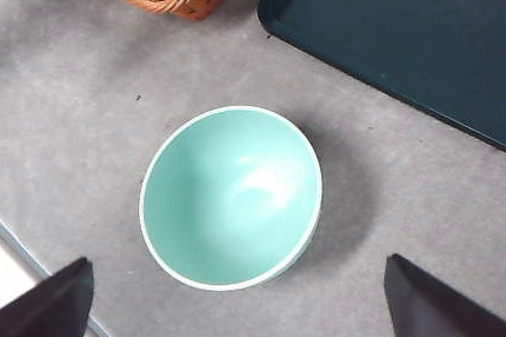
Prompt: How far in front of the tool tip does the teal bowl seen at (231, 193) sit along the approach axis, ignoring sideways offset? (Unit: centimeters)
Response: 24.4 centimeters.

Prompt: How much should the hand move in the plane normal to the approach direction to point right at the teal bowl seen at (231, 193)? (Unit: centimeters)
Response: Left 0.6 centimeters, then down 10.1 centimeters.

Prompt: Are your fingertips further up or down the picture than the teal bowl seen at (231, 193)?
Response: Down.

